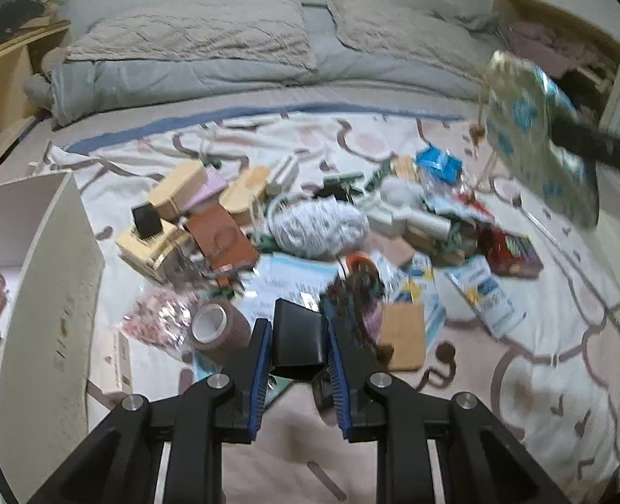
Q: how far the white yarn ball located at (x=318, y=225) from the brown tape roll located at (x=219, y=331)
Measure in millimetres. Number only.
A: 118
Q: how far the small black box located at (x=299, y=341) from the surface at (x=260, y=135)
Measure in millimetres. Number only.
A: 370
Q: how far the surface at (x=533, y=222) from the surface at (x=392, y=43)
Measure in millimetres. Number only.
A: 686
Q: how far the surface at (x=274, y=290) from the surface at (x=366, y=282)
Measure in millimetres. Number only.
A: 72
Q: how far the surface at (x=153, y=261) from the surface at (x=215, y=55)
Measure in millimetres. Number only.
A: 611
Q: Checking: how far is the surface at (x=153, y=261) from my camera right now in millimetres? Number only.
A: 229
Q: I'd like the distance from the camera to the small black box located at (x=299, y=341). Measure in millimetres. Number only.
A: 105
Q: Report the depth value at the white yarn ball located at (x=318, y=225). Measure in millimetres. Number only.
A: 238
